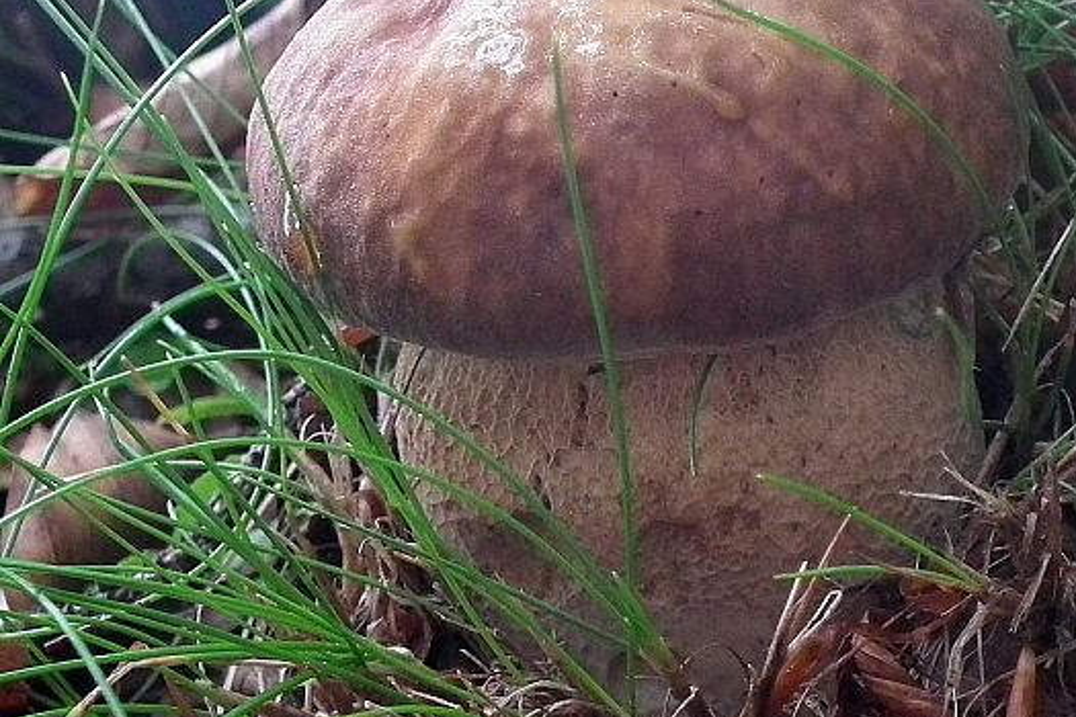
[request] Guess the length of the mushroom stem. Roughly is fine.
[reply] 7 cm
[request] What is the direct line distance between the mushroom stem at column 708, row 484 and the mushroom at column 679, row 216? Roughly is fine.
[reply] 4 cm
